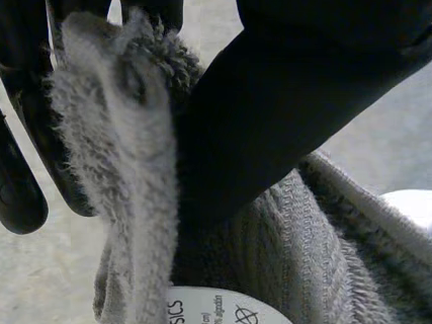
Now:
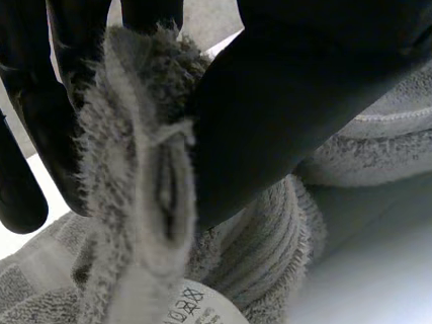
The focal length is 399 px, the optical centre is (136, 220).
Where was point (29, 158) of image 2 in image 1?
out of view
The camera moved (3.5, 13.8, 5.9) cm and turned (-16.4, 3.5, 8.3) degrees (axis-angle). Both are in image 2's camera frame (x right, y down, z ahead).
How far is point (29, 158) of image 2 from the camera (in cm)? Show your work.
Match in image 1: out of view, so can't triangulate
Depth by eye ~ 66.1 cm
